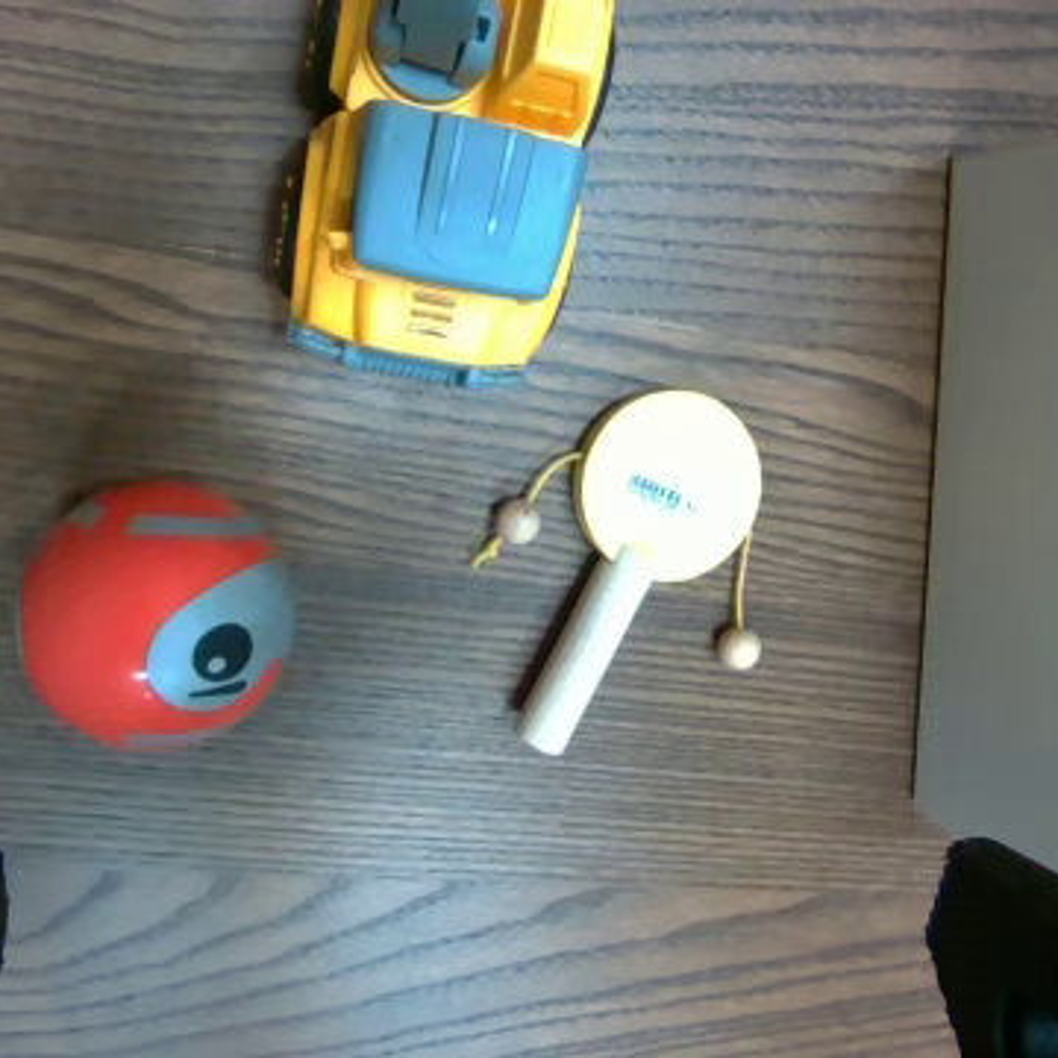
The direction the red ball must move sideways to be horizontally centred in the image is right.
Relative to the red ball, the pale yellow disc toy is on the right in the image.
